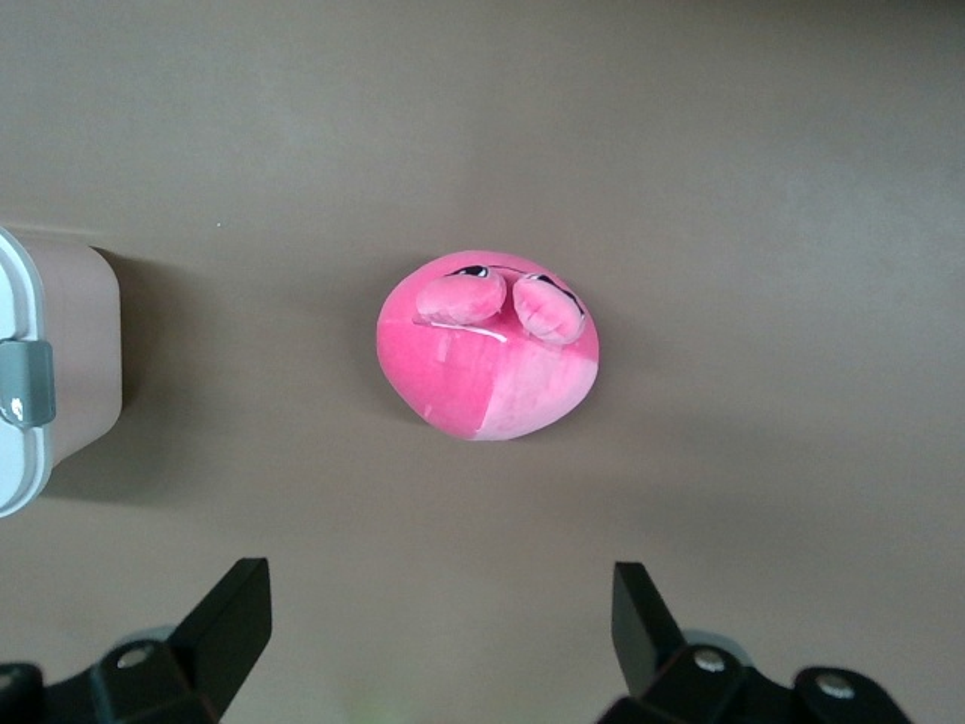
1. Moving 190mm along the pointing direction, do the gripper's fingertips undershoot the lid? Yes or no?
yes
2. Relative to the toy, is the lid on the left or the right in the image?
left
3. Would the gripper's fingertips pass the toy on a forward move of 500mm? Yes or no?
yes
